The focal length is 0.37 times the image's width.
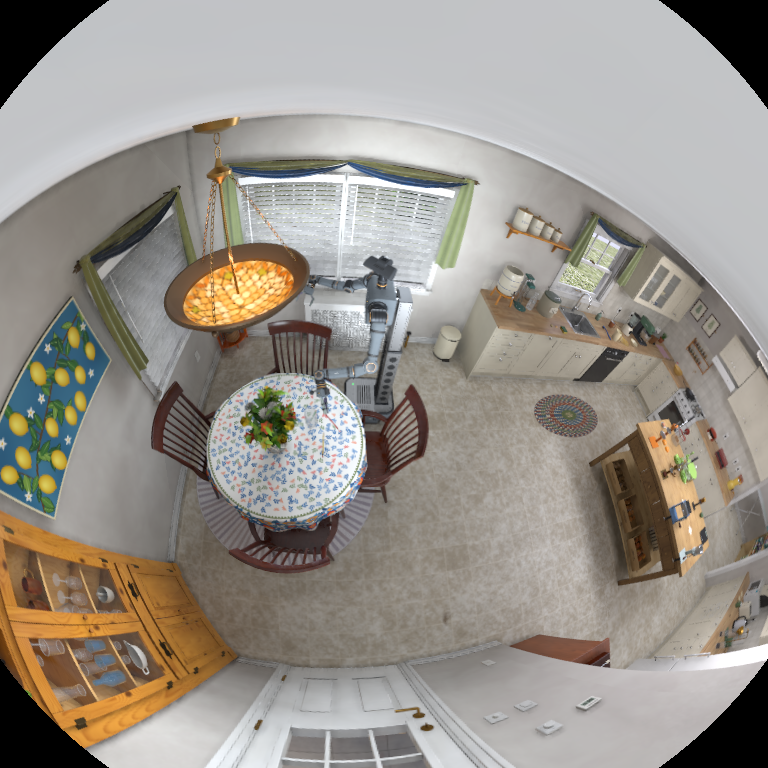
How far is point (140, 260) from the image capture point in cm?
128.8

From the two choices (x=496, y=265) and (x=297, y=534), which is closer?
(x=297, y=534)

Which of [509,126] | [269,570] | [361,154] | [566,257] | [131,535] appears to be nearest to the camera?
[509,126]

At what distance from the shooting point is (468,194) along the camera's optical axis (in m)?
1.945

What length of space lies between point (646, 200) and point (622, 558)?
12.898 ft

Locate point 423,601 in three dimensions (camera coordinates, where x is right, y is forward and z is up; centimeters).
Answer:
(31.8, 181.0, -174.9)

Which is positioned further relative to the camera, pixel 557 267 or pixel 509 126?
pixel 557 267

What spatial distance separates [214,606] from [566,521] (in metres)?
3.397

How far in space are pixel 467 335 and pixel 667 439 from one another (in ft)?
9.202

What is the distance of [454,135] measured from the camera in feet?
5.266

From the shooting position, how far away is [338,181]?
185.2cm

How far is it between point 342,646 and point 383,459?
62.23 inches

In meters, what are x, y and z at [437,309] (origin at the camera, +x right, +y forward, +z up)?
(0.611, 3.137, 0.851)

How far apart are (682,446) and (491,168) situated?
187.15 inches

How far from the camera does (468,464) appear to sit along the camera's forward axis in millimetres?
2626

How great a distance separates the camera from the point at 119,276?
1109mm

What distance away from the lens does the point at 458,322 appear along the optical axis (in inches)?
130.43

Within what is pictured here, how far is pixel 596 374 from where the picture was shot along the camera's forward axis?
11.078 ft

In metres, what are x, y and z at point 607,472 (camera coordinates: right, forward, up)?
(2.627, 2.510, -1.040)

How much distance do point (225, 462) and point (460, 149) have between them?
2.899m

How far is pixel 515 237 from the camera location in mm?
2379

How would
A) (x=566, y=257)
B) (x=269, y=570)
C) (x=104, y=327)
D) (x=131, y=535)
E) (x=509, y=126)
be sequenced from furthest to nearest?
(x=566, y=257) → (x=131, y=535) → (x=104, y=327) → (x=269, y=570) → (x=509, y=126)

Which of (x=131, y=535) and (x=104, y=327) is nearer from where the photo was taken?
(x=104, y=327)
